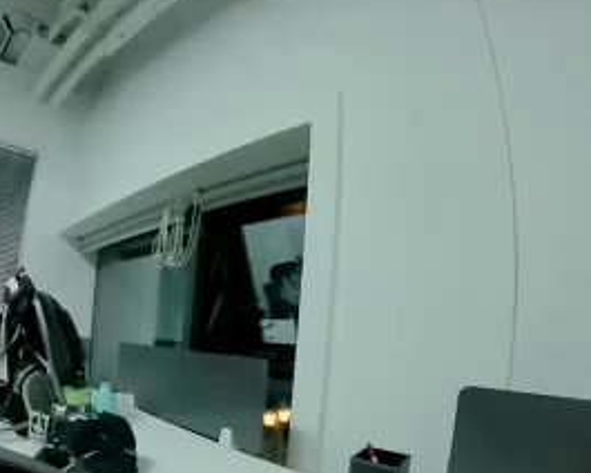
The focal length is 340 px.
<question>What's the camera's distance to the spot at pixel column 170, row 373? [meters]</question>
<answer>0.91 meters</answer>
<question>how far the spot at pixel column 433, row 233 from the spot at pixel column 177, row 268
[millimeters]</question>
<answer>1353 millimeters</answer>
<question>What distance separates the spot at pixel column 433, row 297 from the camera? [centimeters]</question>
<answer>78 centimeters</answer>
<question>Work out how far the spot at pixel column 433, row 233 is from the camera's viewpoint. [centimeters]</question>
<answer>84 centimeters</answer>
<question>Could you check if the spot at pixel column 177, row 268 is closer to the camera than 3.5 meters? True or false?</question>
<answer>true</answer>
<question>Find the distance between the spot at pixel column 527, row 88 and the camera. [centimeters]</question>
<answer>82 centimeters</answer>
